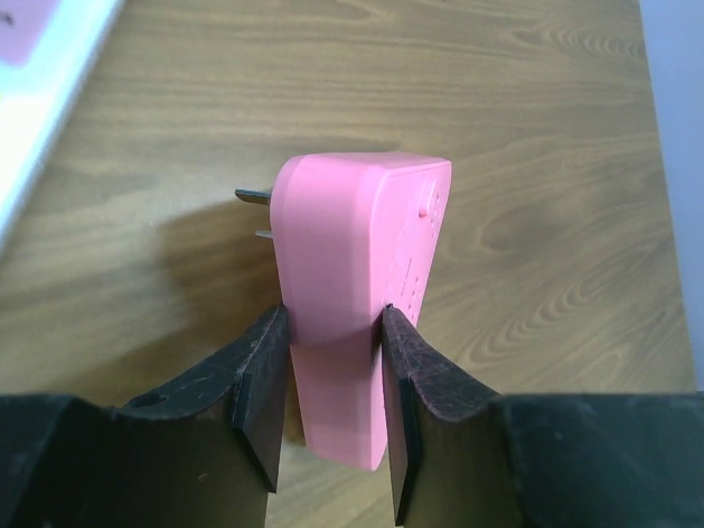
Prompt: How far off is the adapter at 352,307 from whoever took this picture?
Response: Around 130 millimetres

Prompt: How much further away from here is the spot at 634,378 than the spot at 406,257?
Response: Around 260 millimetres

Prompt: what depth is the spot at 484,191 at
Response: Around 293 millimetres

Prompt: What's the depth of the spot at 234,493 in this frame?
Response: Around 79 millimetres

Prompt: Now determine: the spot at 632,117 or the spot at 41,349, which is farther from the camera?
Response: The spot at 632,117

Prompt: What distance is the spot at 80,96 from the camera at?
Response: Around 154 millimetres

